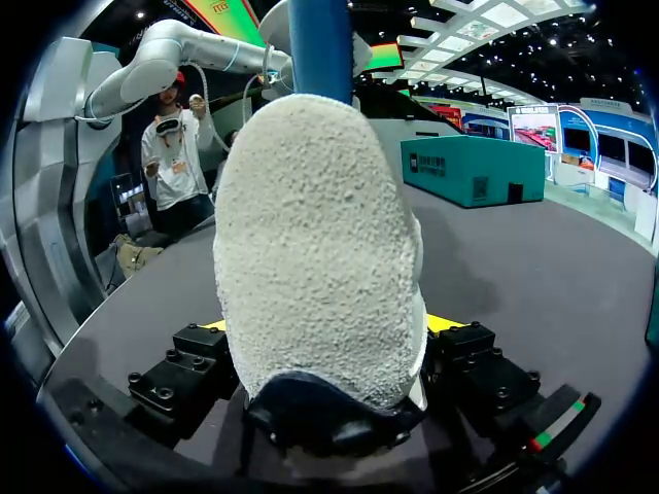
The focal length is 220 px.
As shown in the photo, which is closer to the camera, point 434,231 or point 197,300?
point 197,300

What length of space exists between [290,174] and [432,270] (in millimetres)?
189

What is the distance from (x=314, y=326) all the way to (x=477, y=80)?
314.12 inches

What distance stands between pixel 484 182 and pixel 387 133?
93.70 inches

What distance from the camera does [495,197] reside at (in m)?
0.353

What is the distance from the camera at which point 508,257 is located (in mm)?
188

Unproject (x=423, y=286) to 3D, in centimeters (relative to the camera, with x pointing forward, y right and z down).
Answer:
(17.6, 7.8, 4.3)

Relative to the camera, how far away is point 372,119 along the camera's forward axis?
233.1 centimetres

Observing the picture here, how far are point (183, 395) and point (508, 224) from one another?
0.400 m

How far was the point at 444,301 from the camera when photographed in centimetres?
15.4

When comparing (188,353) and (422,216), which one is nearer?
(188,353)

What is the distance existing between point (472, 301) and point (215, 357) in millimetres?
175

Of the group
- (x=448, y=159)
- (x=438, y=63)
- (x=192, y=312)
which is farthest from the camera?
(x=438, y=63)

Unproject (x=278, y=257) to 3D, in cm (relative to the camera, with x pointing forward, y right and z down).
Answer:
(5.2, -1.4, 0.5)

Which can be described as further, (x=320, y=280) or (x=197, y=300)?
(x=197, y=300)

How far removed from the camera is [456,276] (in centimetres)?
18.0

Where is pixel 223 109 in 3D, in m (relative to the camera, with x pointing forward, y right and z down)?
(2.187, -1.408, -1.626)

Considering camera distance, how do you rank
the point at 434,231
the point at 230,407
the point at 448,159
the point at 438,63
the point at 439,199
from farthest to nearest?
the point at 438,63 > the point at 439,199 > the point at 448,159 > the point at 434,231 > the point at 230,407

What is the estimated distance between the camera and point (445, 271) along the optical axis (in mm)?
191

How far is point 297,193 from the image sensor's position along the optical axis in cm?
5.1

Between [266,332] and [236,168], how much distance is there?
1.75 inches

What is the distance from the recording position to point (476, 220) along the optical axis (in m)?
0.302

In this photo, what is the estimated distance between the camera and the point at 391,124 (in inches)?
92.63
